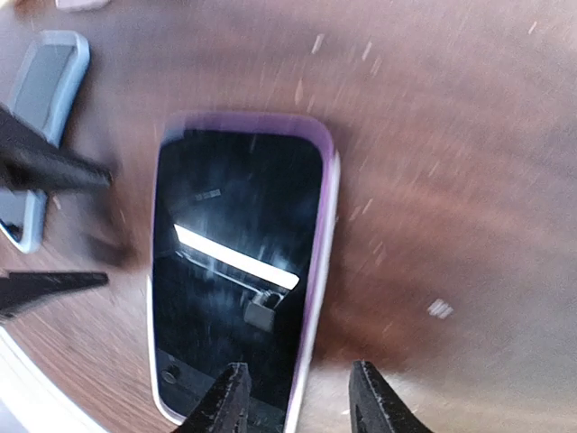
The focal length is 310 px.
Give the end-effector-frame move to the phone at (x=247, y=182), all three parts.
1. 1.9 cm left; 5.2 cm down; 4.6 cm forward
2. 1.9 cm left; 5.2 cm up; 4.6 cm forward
2
